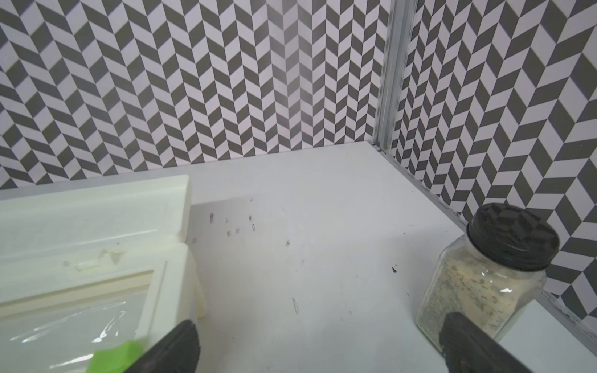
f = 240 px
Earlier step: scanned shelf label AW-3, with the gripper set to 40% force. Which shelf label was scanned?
AW-3

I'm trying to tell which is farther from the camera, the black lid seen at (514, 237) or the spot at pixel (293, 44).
the spot at pixel (293, 44)

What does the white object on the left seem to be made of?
It seems to be made of plastic.

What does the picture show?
A white surface with an open white box on the left and a clear jar with a black lid on the right, in front of walls with a dark and light zigzag pattern.

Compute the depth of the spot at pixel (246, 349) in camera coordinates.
0.207 metres

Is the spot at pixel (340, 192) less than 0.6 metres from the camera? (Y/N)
Y

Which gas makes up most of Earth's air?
Nitrogen

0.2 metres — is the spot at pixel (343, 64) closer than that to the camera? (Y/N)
N

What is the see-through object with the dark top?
It is a jar with pale, speckled contents.

